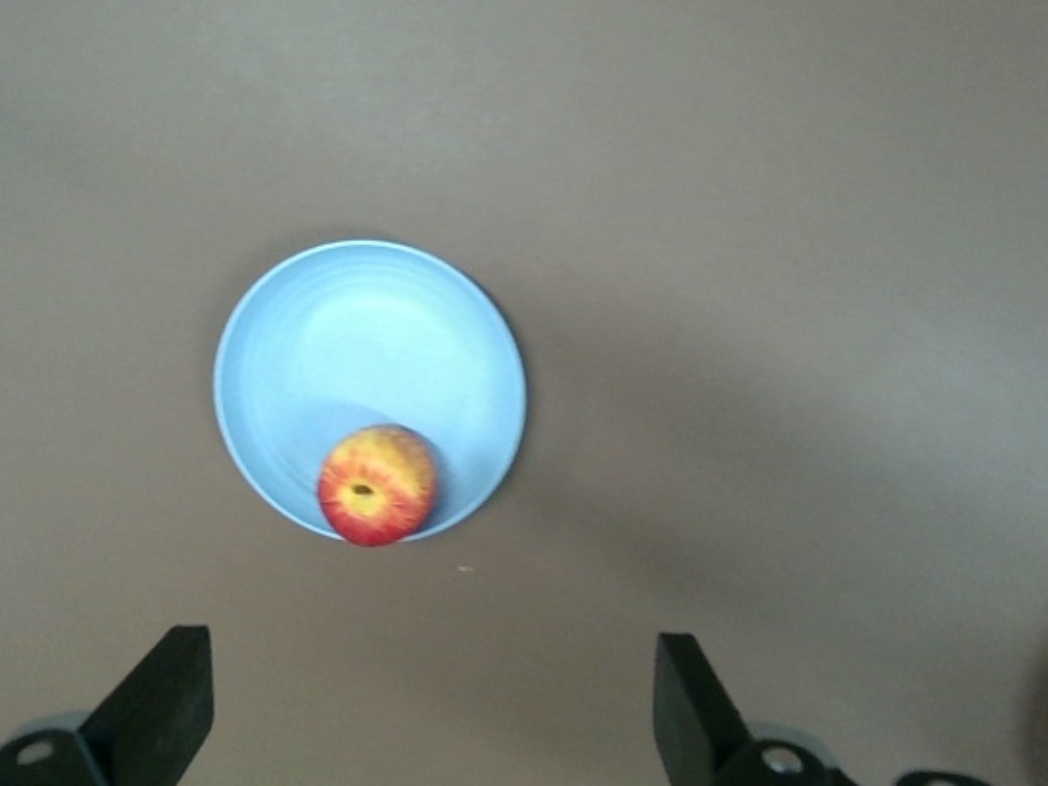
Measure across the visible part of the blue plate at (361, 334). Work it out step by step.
Physical size ≈ 19.9 cm
Edge pixels: (216, 390), (524, 390)
Size in pixels = 524 - 216 = 308 px
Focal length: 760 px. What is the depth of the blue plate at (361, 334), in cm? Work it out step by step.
Depth = focal length · physical size / size in pixels = 760 · 19.9 / 308 = 49.1 cm
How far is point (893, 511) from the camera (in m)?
0.50
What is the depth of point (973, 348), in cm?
47.7
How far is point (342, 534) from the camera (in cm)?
46.9
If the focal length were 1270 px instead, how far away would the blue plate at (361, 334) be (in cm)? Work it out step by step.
Depth = focal length · physical size / size in pixels = 1270 · 19.9 / 308 = 82.1 cm
